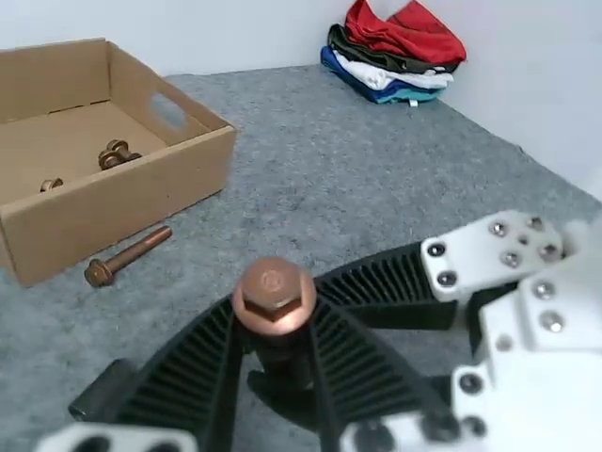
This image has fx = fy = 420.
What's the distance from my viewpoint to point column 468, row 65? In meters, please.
0.672 meters.

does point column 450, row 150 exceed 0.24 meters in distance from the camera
Yes.

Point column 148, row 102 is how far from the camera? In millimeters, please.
435 millimeters.

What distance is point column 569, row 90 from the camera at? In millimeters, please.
579 millimeters.

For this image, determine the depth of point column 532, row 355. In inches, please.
3.7 inches.

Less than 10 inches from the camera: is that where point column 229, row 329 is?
Yes.

